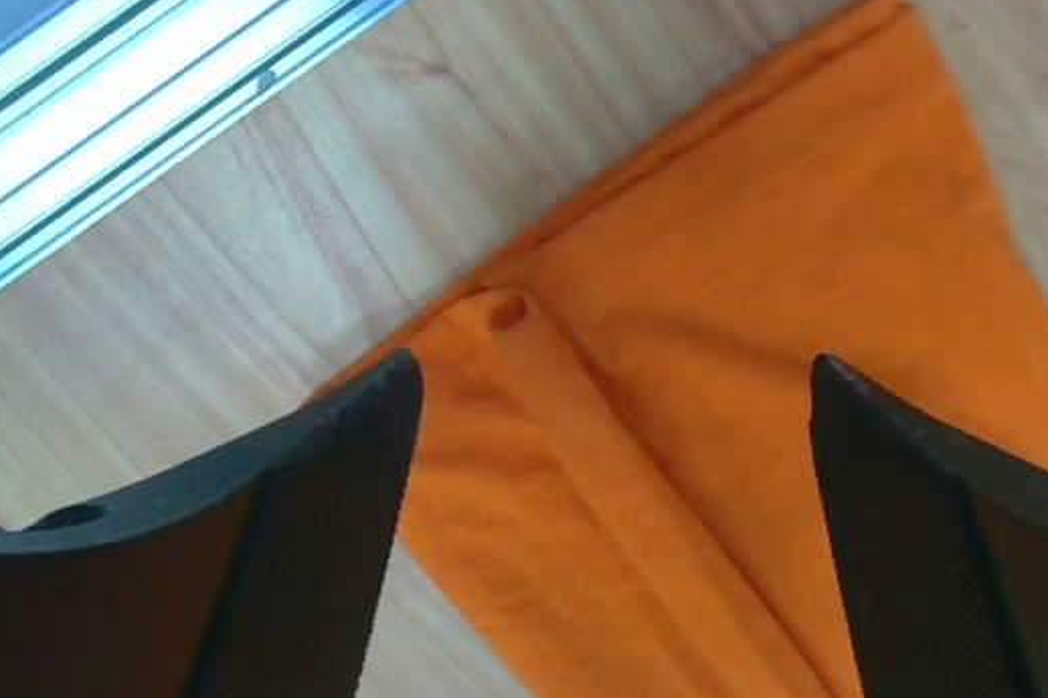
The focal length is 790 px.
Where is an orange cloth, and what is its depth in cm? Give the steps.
Position in the image: (612, 508)
Endpoints: (489, 641), (1017, 256)
Size in pixels = √((1017 - 489)² + (641 - 256)²) = 653 px
Real size ≈ 19.5 cm
Depth = focal length · real size / size in pixels = 790 · 19.5 / 653 = 23.6 cm
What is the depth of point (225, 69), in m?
0.203
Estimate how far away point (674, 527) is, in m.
0.234
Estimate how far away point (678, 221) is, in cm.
21.5
